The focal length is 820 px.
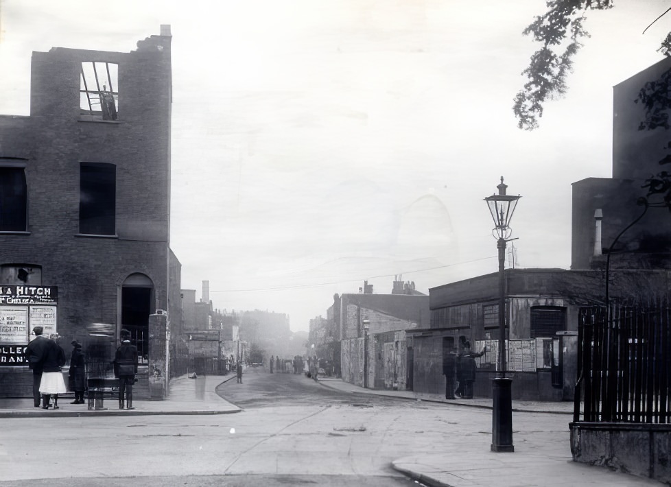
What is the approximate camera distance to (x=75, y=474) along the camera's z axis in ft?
32.4

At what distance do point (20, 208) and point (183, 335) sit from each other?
37.6 m

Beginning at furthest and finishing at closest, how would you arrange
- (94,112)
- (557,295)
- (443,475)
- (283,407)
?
(557,295)
(94,112)
(283,407)
(443,475)

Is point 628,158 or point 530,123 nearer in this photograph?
point 530,123

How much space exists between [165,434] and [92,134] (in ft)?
45.9

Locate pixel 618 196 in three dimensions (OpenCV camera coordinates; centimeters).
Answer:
(1519, -252, 4425)

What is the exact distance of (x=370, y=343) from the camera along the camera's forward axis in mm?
44438

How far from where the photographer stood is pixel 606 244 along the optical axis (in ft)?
144

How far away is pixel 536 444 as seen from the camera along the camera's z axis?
557 inches

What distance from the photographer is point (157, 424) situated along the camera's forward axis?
55.7ft

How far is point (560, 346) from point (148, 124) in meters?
15.9

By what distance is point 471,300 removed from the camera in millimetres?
37938

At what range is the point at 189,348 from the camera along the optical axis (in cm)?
7025

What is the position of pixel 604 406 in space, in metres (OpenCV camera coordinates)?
(3.57, 2.16, 10.95)

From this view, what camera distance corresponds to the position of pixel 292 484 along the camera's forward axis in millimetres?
9305

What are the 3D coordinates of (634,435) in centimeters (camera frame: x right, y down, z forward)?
(363, 234, 1001)

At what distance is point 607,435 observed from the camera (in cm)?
1059

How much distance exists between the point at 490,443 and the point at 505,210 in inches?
158

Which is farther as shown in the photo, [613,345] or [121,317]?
[121,317]

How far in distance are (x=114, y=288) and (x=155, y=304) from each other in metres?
1.35

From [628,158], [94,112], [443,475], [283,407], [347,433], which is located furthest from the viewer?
[628,158]

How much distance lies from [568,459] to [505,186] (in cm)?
430
